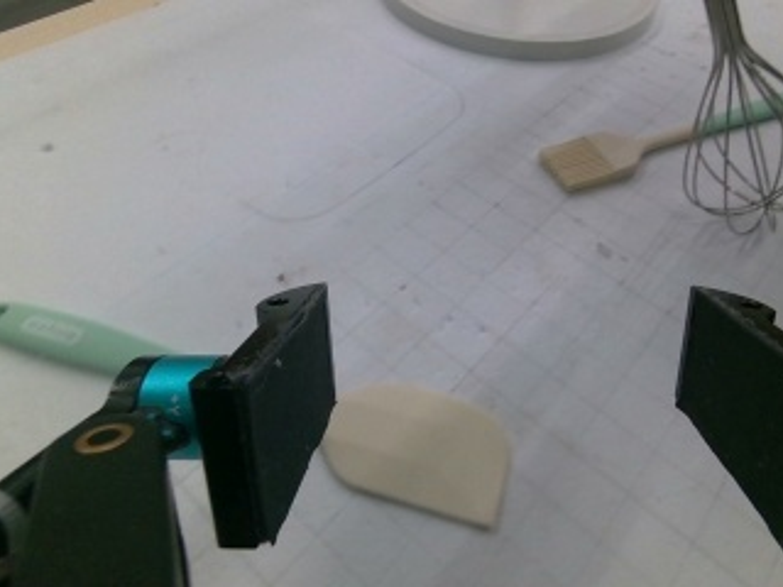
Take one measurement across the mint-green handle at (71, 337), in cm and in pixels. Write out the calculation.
Physical span ≈ 1.9 cm
Endpoints: (64, 363), (77, 316)
Span in pixels = √((77 - 64)² + (363 - 316)²) = 49 px
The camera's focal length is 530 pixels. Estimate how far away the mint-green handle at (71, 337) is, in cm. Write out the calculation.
Distance = focal length × physical span / span in pixels = 530 × 1.9 / 49 = 20.6 cm
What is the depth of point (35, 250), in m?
0.230
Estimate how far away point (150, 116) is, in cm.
28.7
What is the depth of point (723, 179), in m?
0.282
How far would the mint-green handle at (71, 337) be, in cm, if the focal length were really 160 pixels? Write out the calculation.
Distance = focal length × physical span / span in pixels = 160 × 1.9 / 49 = 6.2 cm
